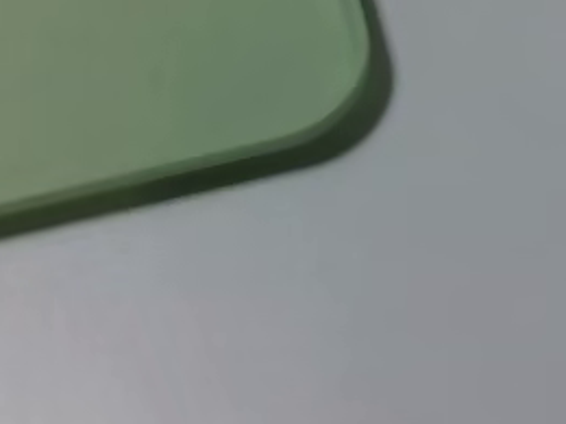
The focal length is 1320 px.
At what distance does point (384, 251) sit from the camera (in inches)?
14.88

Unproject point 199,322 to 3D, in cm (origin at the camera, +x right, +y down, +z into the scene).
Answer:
(-2.3, 3.1, 37.8)

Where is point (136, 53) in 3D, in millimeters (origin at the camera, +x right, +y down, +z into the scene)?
(-46, -50, 421)

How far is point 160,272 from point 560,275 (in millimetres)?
114

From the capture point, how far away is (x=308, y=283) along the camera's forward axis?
0.378 metres

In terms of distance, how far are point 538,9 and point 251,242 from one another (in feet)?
0.381

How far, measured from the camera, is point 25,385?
0.378 meters

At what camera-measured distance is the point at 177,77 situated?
1.362ft

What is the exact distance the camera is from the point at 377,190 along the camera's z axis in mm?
387

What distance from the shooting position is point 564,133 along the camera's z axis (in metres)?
0.385

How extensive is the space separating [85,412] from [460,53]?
0.152m

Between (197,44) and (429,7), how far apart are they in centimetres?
7.5

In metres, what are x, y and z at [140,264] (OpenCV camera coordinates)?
(-0.041, 0.015, 0.389)

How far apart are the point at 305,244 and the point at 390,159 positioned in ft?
0.119

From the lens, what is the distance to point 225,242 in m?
0.387

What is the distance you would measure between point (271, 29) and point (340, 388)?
121mm

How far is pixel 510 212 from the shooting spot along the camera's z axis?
1.236 feet

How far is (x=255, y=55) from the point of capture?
0.414 m
